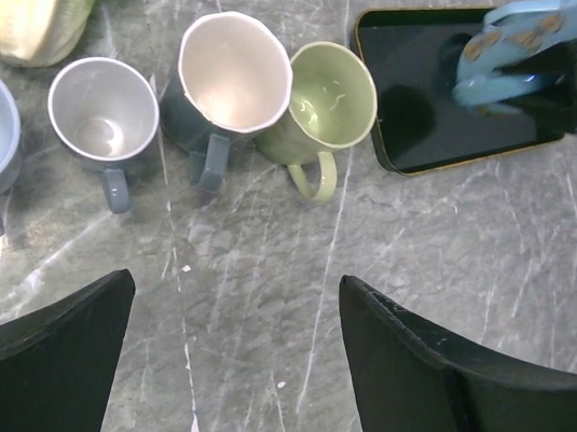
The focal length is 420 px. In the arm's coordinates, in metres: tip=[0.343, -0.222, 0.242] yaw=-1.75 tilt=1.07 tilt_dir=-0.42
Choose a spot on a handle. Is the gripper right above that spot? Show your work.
Handle: pixel (114, 183)
Spot straight below the gripper: (136, 285)
Error right in the picture ~ -0.029 m
Error up in the picture ~ 0.069 m
Picture right, in the arm's axes = (cos(yaw), sin(yaw)) = (cos(-1.75), sin(-1.75)) = (-0.178, -0.984)
Picture up, in the arm's axes = (-sin(yaw), cos(yaw)) = (0.984, -0.178)
Move = error right * picture right + error up * picture up = -0.029 * (-0.178, -0.984) + 0.069 * (0.984, -0.178) = (0.073, 0.016) m
Goal = tip + move = (0.343, -0.222) + (0.073, 0.016) = (0.416, -0.206) m
Length of the move = sqrt(0.073**2 + 0.016**2) = 0.075 m
Lined up (within 0.02 m)? 0.075 >= 0.02, so no
